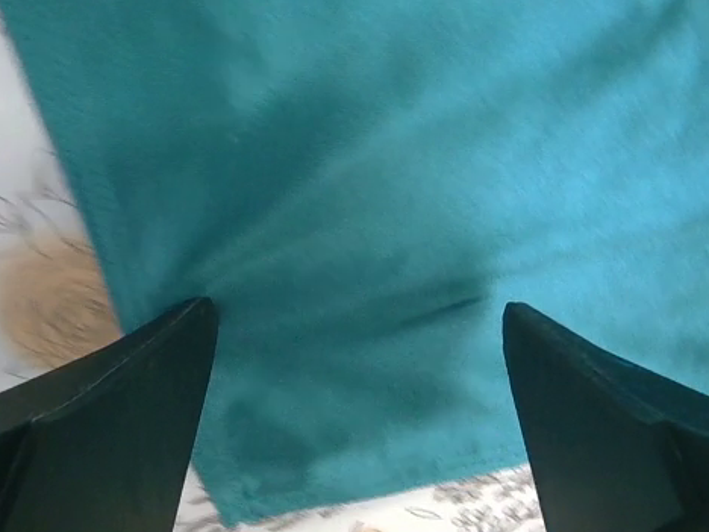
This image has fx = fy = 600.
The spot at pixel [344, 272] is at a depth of 150 mm.
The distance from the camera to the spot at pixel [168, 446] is 119 mm.
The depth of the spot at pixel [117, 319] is 150 mm.
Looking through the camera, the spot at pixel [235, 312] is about 153 mm away.
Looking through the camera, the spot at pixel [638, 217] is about 160 mm away.
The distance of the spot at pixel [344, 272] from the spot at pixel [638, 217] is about 82 mm.
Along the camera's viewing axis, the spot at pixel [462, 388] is 177 mm out.
